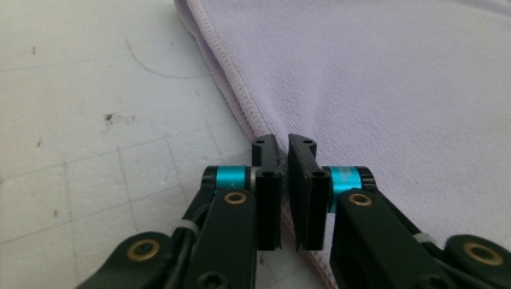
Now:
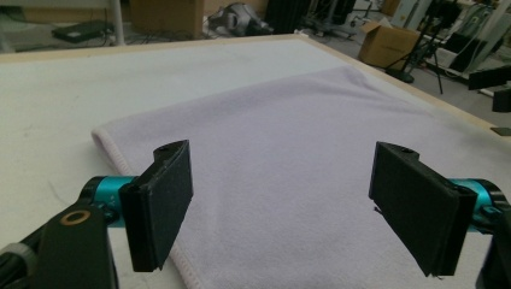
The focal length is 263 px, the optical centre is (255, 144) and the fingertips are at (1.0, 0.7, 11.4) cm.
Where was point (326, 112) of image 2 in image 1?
[460, 26]
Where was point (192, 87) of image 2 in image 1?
out of view
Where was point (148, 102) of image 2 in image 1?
out of view
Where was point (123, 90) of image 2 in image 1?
out of view
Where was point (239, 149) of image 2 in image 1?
[345, 46]
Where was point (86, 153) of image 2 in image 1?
[164, 16]
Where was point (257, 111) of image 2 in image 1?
[370, 7]
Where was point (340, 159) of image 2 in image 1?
[473, 87]
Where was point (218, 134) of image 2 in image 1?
[322, 22]
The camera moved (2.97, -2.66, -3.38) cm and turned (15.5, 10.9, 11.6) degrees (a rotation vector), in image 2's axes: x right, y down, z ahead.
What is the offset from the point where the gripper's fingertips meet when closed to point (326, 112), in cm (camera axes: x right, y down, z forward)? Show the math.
Same point in image 1: (460, 26)
Lens distortion: small
With the camera's turn undone = (460, 26) rotated by (-15.5, -10.9, -11.6) degrees = (361, 85)
Shift in x = 361 - 326 = 35 px
Pixels from centre = 361 - 255 = 106 px
Depth = (focal length * move right - pixels from centre * move ahead) / shift = (263 * 2.97 - 106 * (-3.38)) / 35 = (781.11 - (-358.28)) / 35 = 1139.39 / 35 = 32.6 cm
Right of the camera = (x - centre x) * depth / focal length = (326 - 255) * 32.6 / 263 = 8.8 cm
Down from the camera = (y - centre y) * depth / focal length = (112 - 144) * 32.6 / 263 = -4.0 cm
From the fingertips = (right, down, depth) - fingertips = (8.8, -4.0, 32.6) - (1.0, 0.7, 11.4) = (7.8, -4.7, 21.2) cm
Between the fingers? no
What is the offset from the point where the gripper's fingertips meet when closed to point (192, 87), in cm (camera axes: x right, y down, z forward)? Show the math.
Same point in image 1: out of view, so can't triangulate
Depth by eye: about 30.3 cm
Right of the camera = (x - centre x) * depth / focal length = (192 - 255) * 30.3 / 263 = -7.3 cm
Down from the camera = (y - centre y) * depth / focal length = (87 - 144) * 30.3 / 263 = -6.6 cm
From the fingertips = (right, down, depth) - fingertips = (-7.3, -6.6, 30.3) - (1.0, 0.7, 11.4) = (-8.3, -7.3, 18.9) cm
Between the fingers? no
